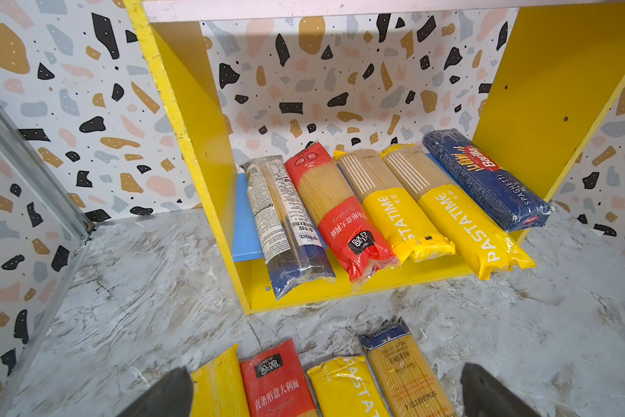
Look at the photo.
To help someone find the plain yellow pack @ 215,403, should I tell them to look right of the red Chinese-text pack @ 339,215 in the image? no
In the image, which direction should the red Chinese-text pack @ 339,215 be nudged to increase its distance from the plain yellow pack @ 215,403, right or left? right
